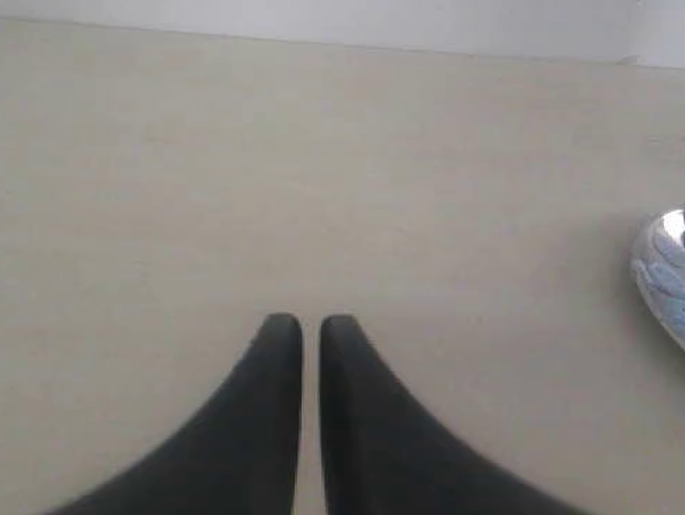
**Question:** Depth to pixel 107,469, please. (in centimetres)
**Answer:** 29.0 centimetres.

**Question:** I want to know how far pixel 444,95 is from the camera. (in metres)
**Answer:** Around 0.602 metres.

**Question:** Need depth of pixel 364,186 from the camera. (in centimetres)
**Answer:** 47.4 centimetres.

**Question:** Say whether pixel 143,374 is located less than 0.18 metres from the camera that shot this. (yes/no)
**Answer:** no

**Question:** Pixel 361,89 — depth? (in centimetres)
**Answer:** I'd say 58.8 centimetres.

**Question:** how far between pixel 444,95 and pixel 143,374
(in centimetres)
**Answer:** About 38.2 centimetres, straight-line.

